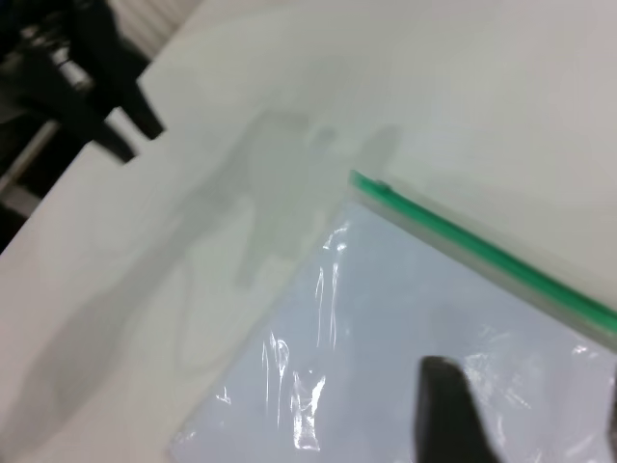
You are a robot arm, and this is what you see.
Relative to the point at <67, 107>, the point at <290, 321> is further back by 11.7 centimetres.
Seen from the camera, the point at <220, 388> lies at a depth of 40.2 centimetres.
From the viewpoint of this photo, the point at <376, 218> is 38.4 centimetres away.
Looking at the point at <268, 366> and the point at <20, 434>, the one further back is the point at <20, 434>.
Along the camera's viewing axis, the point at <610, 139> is 30.9 centimetres out.
